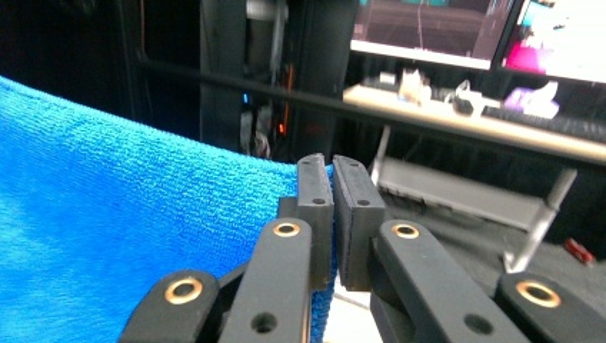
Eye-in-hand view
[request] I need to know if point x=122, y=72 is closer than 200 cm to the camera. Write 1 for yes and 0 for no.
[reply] 1
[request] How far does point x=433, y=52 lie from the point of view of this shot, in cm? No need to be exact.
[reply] Its depth is about 129 cm.
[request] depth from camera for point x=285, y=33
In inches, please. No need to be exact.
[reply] The camera is 73 in from point x=285, y=33.
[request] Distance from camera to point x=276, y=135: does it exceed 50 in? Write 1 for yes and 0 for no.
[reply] 1
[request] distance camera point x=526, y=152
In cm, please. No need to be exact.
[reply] That's 79 cm.
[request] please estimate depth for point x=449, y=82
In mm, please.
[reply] Point x=449, y=82 sits about 1561 mm away.
